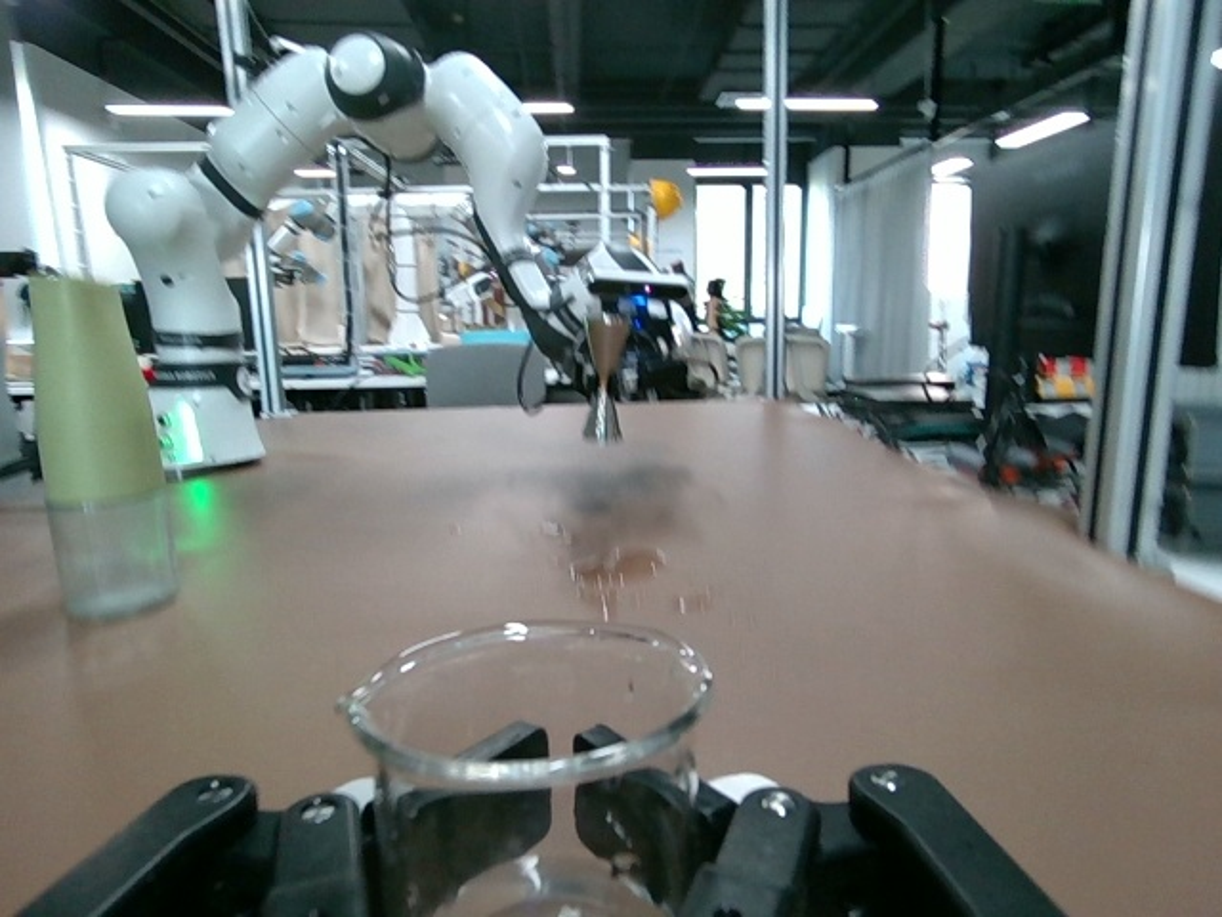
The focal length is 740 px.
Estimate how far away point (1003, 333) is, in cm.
109.7
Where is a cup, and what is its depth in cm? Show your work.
Location: (592, 822)
Edge pixels: (377, 769), (694, 769)
Size in pixels = 694 − 377 = 317 px
True size ≈ 4.6 cm
Distance from the camera = focal length × true size ÷ size in pixels = 740 × 4.6 ÷ 317 = 10.7 cm
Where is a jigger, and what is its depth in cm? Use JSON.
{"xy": [604, 333], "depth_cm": 71.3}
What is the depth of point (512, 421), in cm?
150.3
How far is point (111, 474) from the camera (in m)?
0.502
